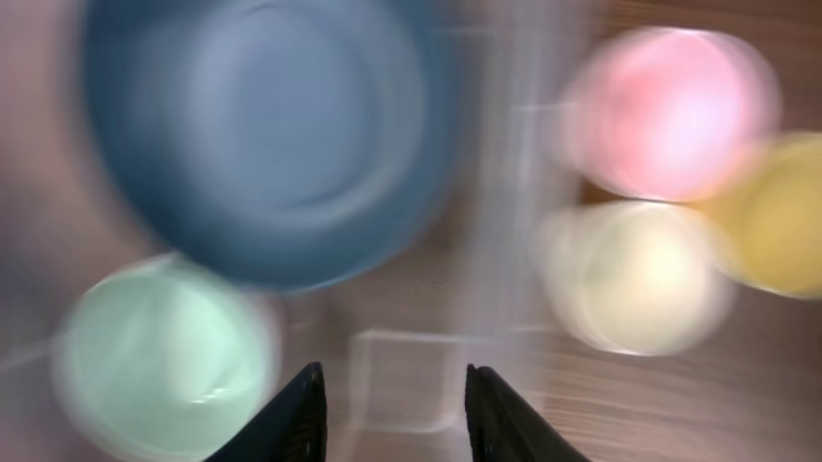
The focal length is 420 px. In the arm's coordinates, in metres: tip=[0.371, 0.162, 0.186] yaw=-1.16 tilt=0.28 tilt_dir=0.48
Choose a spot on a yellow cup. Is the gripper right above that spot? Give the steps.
Yellow cup: pixel (777, 220)
Spot straight below the gripper: (414, 238)
Error right in the picture ≈ 0.188 m
Error up in the picture ≈ 0.023 m
Picture right, in the arm's axes = (cos(yaw), sin(yaw)) = (cos(-1.16), sin(-1.16)) = (0.399, -0.917)
Picture up, in the arm's axes = (-sin(yaw), cos(yaw)) = (0.917, 0.399)
Move = error right · picture right + error up · picture up = 0.188 · (0.399, -0.917) + 0.023 · (0.917, 0.399) = (0.096, -0.163) m
Goal = tip + move = (0.371, 0.162) + (0.096, -0.163) = (0.467, -0.001) m
Length of the move = √(0.096² + (-0.163)²) = 0.189 m
Lined up (within 0.02 m)? 0.189 ≥ 0.02, so no
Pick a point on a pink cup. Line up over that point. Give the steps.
Pink cup: pixel (668, 109)
Spot straight below the gripper: (414, 238)
Error right in the picture ≈ 0.129 m
Error up in the picture ≈ 0.078 m
Picture right, in the arm's axes = (cos(yaw), sin(yaw)) = (cos(-1.16), sin(-1.16)) = (0.399, -0.917)
Picture up, in the arm's axes = (-sin(yaw), cos(yaw)) = (0.917, 0.399)
Move = error right · picture right + error up · picture up = 0.129 · (0.399, -0.917) + 0.078 · (0.917, 0.399) = (0.123, -0.087) m
Goal = tip + move = (0.371, 0.162) + (0.123, -0.087) = (0.494, 0.075) m
Length of the move = √(0.123² + (-0.087)²) = 0.151 m
Lined up before the move (within 0.02 m)? 0.151 ≥ 0.02, so no
